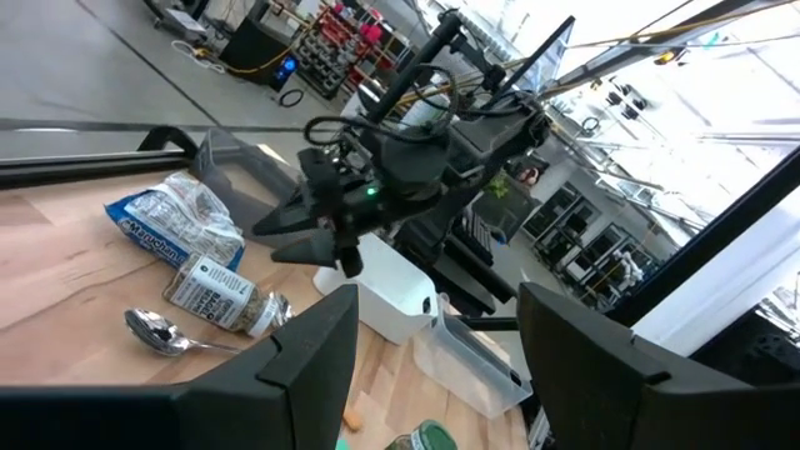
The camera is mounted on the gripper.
- TCP to the barcode label near 213,294 along tool axis: 0.264 meters
